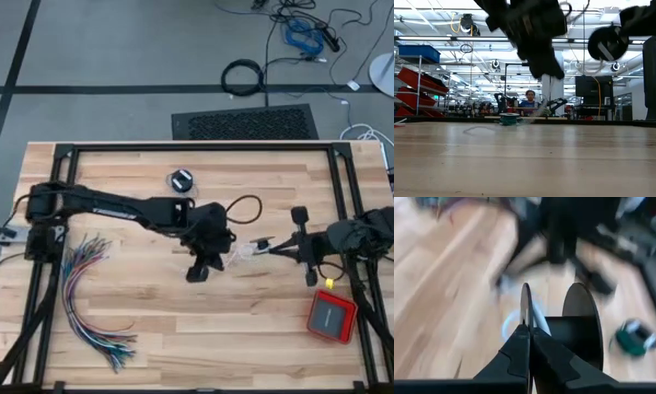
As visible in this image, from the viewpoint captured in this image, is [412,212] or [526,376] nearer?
[526,376]

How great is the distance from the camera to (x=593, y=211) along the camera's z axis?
216mm

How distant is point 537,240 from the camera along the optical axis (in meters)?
0.227

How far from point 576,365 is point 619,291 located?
562 millimetres

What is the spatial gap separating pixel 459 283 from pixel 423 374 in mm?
164

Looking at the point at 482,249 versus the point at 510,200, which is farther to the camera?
the point at 482,249

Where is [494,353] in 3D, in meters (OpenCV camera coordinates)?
(-0.044, 0.083, 0.301)

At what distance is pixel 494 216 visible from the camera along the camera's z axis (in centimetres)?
56.0

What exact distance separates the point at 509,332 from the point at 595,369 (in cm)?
27.7

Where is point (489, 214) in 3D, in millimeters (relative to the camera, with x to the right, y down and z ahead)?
(-95, -213, 556)

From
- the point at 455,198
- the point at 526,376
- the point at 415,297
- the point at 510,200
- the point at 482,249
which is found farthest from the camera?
the point at 455,198

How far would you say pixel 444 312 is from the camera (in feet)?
1.011

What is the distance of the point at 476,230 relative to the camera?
1.591 ft

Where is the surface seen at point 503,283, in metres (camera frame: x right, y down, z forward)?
(-0.025, -0.013, 0.236)

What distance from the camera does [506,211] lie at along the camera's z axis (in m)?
0.601

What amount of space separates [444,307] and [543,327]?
0.787ft

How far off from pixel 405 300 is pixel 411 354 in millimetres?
84

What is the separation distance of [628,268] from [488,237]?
0.470 m

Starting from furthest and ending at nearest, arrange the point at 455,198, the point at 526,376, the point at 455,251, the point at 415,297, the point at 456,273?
the point at 455,198 > the point at 455,251 > the point at 456,273 > the point at 415,297 > the point at 526,376

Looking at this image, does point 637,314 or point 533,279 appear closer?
point 533,279

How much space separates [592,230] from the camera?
222 millimetres

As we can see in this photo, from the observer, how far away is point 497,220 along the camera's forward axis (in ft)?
1.812

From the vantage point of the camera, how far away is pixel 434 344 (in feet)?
0.887
